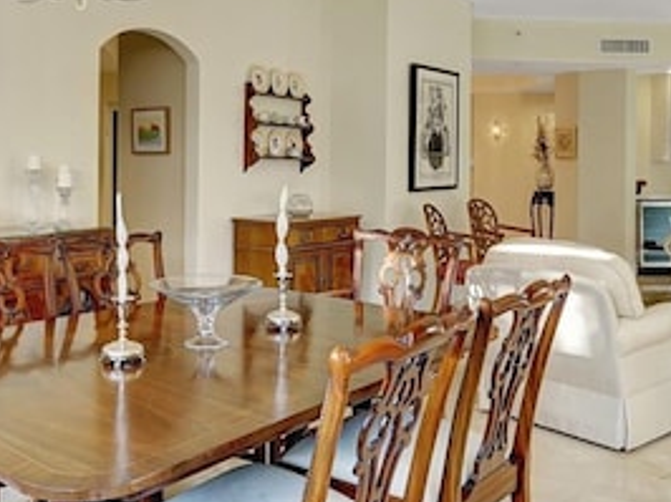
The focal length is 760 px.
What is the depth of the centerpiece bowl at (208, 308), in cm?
229.7
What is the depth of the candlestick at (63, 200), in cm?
407.8
